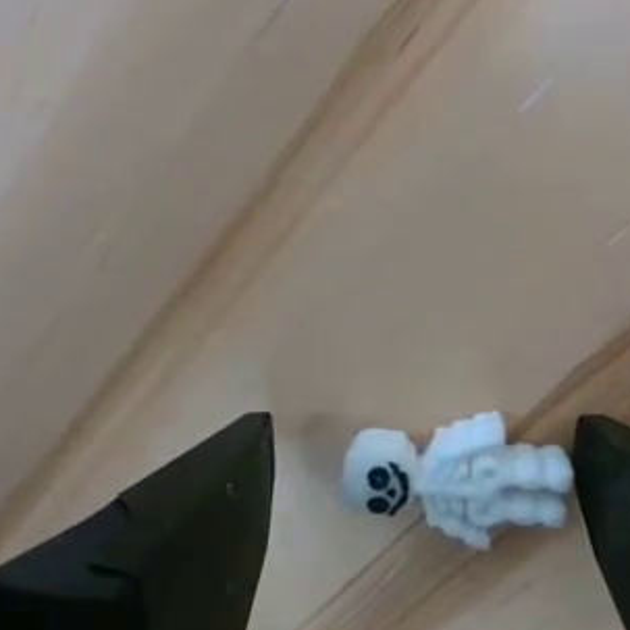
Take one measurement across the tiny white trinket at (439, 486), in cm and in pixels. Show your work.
Real size ≈ 3.6 cm
Endpoints: (346, 500), (571, 468)
Size in pixels = √((571 − 346)² + (500 − 468)²) = 227 px
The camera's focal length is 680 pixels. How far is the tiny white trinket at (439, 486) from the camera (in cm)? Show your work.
Depth = focal length × real size ÷ size in pixels = 680 × 3.6 ÷ 227 = 10.8 cm
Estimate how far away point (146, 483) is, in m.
0.08
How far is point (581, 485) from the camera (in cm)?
10.4
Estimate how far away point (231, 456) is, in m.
0.09
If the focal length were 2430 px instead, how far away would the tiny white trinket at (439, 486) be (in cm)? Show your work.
Depth = focal length × real size ÷ size in pixels = 2430 × 3.6 ÷ 227 = 38.5 cm
